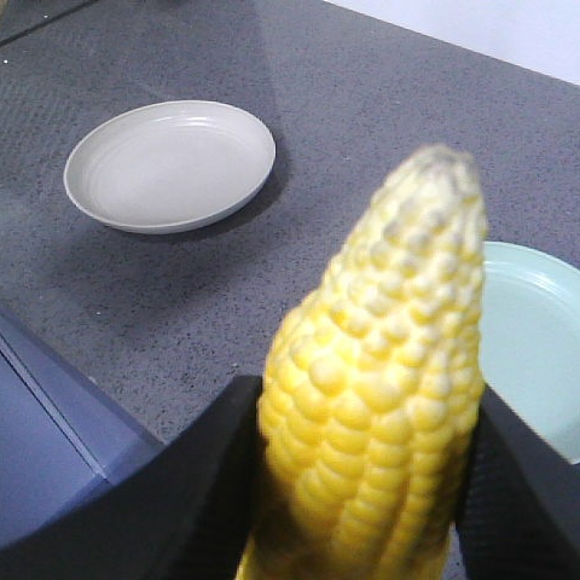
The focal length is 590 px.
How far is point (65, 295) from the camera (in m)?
0.501
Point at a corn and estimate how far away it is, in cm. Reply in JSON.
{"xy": [370, 399], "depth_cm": 9.1}
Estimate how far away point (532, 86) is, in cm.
70.9
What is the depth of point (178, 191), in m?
0.579
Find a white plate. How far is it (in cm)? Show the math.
Position in the image: (166, 168)
Endpoints: (64, 184), (274, 149)
Size in the image = √((274 - 64)² + (184 - 149)²) = 213 px
Actual size ≈ 19.7 cm
Distance = focal length × actual size / size in the image = 590 × 19.7 / 213 = 54.6 cm
